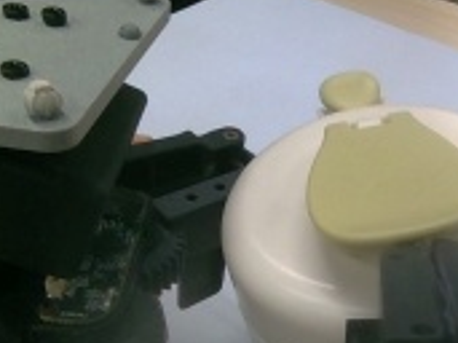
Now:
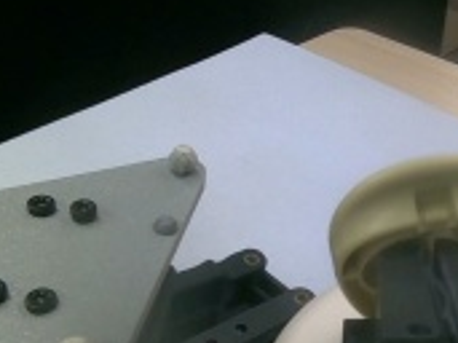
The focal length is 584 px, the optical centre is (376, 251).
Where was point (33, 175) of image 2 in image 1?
hidden
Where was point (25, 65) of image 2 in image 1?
hidden
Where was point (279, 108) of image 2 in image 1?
[270, 43]
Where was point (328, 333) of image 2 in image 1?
[300, 160]
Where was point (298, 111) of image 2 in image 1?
[288, 45]
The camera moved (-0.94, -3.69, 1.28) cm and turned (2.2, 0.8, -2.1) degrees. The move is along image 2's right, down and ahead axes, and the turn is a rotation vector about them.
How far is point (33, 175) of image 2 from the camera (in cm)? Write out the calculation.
Same point in image 1: hidden, so can't triangulate
Depth by eye: about 38.7 cm
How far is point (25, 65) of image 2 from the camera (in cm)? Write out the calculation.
Same point in image 1: hidden, so can't triangulate
Depth by eye: about 69.4 cm
